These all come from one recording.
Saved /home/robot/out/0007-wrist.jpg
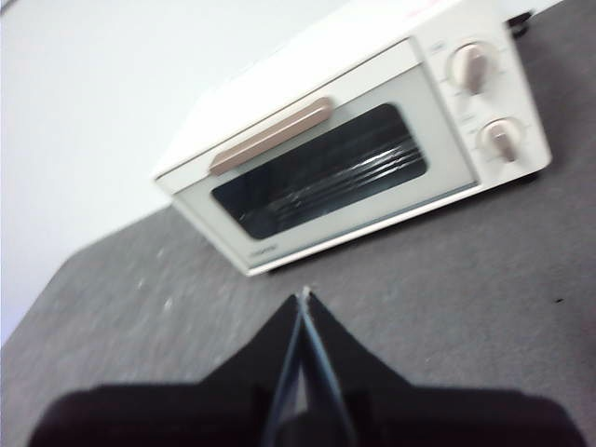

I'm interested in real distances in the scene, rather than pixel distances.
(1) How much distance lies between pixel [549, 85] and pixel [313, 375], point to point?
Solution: 54.7cm.
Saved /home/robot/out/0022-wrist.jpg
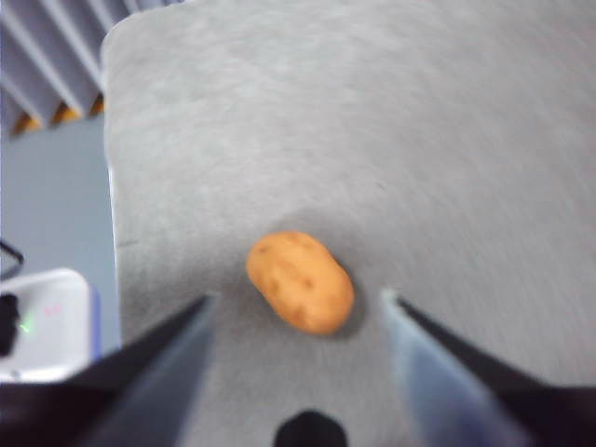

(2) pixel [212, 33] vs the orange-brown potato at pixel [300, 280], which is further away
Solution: Pixel [212, 33].
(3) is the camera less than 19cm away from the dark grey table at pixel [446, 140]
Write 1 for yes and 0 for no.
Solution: 0
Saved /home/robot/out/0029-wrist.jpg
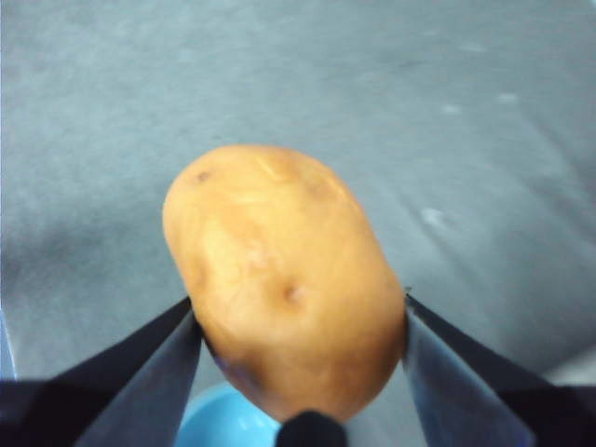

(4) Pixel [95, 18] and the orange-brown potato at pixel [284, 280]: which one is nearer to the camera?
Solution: The orange-brown potato at pixel [284, 280].
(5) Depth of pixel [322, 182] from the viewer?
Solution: 11.2cm.
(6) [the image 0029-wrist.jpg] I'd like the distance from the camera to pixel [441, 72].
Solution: 49.5cm.
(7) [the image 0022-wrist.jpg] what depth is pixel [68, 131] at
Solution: 141.9cm.
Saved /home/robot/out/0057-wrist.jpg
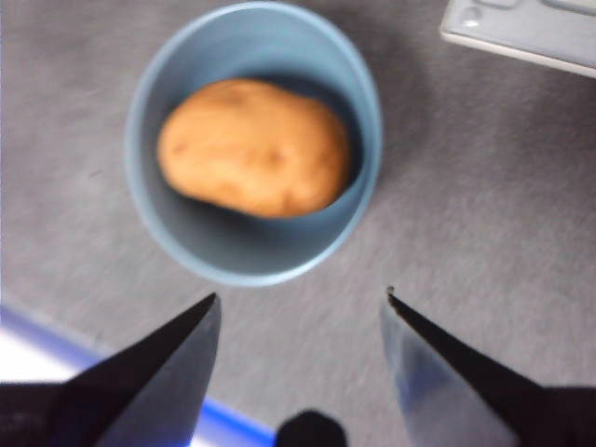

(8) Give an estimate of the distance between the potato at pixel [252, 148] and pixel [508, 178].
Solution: 12.3cm.
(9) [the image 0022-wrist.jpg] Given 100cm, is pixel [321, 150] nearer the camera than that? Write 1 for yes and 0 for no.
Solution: 1
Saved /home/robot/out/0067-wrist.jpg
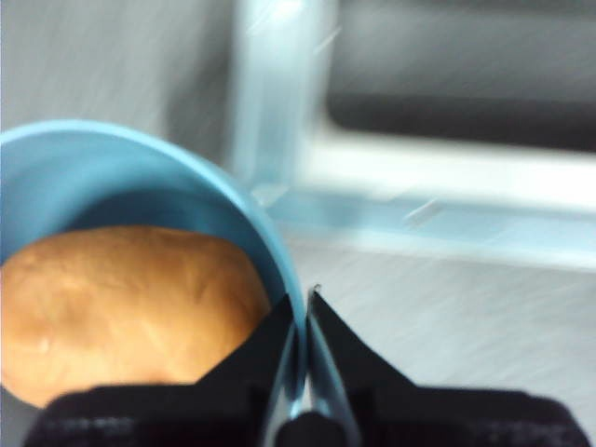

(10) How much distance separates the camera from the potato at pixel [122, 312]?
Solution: 11.6cm.
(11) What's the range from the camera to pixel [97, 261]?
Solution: 12.2cm.
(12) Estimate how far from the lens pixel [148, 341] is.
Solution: 11.4cm.
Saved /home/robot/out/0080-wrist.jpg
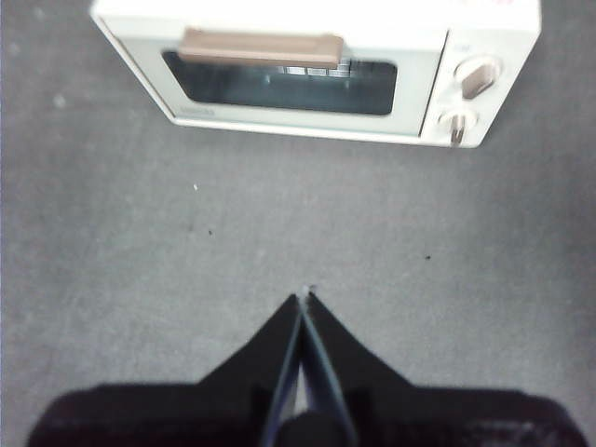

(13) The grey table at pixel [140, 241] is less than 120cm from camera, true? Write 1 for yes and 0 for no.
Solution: 1
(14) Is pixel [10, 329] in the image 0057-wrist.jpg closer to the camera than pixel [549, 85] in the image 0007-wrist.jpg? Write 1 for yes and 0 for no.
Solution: 1
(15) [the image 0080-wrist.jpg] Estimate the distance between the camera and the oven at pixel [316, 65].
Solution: 33.2cm.
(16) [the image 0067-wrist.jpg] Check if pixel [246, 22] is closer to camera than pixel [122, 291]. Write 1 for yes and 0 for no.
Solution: 0
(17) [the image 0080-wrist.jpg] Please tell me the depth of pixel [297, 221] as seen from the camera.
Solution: 48.0cm.
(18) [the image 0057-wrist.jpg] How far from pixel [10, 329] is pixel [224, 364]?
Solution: 17.3cm.
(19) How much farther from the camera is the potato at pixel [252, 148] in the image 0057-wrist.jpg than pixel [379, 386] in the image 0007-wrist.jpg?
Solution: 9.7cm.
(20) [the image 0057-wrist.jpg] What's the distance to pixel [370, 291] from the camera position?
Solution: 22.7cm.
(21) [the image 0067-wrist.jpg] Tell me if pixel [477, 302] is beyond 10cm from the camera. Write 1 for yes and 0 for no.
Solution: 1
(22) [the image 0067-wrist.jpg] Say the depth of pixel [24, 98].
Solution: 22.7cm.
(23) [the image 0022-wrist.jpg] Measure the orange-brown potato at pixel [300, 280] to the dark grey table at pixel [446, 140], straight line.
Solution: 21.5cm.
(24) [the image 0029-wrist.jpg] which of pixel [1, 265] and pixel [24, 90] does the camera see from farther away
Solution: Pixel [24, 90].
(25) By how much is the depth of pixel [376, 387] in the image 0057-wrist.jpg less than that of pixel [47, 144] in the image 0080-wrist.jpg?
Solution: 31.5cm.
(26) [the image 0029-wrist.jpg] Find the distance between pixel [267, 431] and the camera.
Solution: 36.2cm.
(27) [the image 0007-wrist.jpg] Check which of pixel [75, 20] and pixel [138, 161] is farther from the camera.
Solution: Pixel [138, 161].
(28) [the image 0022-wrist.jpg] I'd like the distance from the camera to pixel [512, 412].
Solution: 6.9cm.
